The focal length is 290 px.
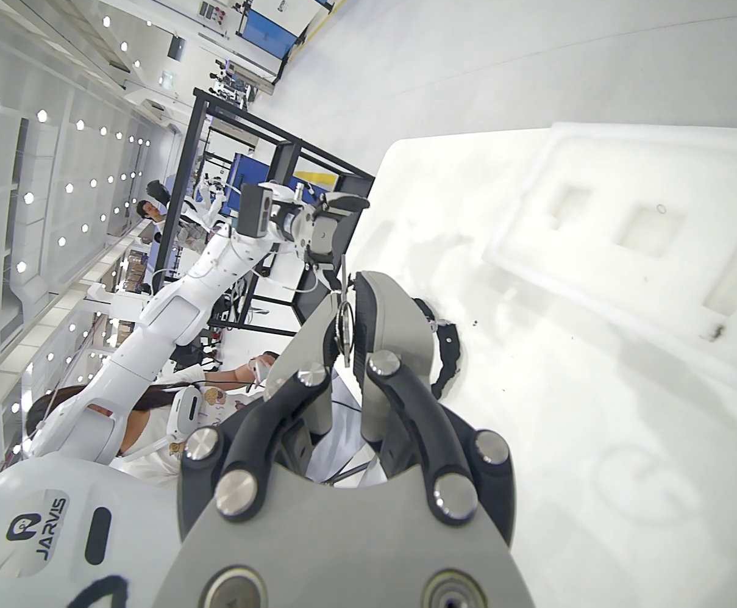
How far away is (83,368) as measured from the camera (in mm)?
4880

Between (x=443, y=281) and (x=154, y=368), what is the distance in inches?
22.86

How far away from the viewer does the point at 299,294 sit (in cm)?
158.5

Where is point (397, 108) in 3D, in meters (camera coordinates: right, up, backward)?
(0.180, 1.260, -1.804)

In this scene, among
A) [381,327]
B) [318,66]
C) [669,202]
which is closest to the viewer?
[381,327]

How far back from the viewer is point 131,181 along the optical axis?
206.33 inches

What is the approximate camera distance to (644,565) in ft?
0.837

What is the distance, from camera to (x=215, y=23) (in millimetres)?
4065

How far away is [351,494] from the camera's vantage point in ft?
0.196

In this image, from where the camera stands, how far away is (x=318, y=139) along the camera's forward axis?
283.5 cm

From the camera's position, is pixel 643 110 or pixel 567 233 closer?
pixel 567 233

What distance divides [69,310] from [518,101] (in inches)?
258.44

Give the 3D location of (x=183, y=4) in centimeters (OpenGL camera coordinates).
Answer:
(-280.5, 455.4, -377.3)

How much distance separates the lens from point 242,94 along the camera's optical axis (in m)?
5.049

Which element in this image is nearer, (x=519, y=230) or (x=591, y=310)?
(x=591, y=310)

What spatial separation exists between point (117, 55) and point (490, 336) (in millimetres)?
7041

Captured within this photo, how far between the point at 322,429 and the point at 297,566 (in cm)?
4.3

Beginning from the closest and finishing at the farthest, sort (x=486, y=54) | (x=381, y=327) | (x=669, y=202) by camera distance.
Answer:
(x=381, y=327) < (x=669, y=202) < (x=486, y=54)

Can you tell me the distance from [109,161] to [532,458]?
7.353 meters

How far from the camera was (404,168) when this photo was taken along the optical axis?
2.230 feet

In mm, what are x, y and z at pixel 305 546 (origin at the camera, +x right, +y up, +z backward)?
(-11, -44, -51)

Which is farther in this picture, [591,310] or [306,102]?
[306,102]

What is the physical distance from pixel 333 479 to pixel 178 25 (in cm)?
612.1
